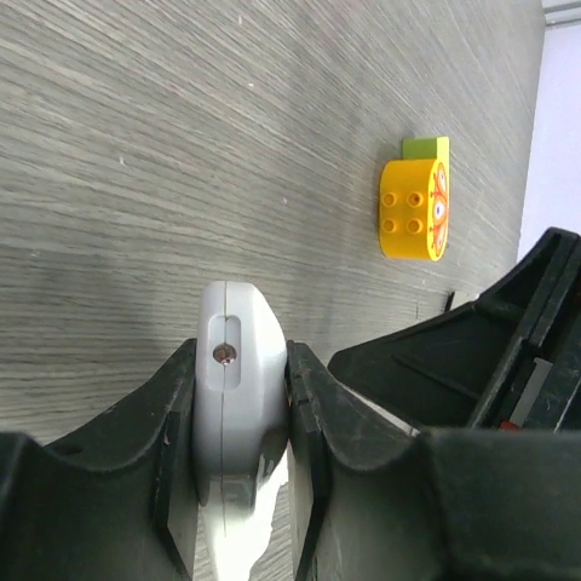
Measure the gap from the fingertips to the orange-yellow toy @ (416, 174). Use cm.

21.6

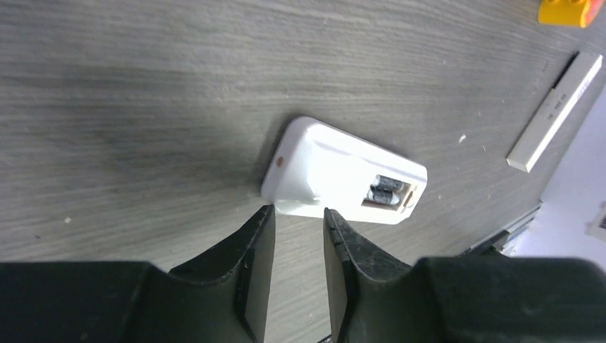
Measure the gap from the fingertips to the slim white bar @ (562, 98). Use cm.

39.7

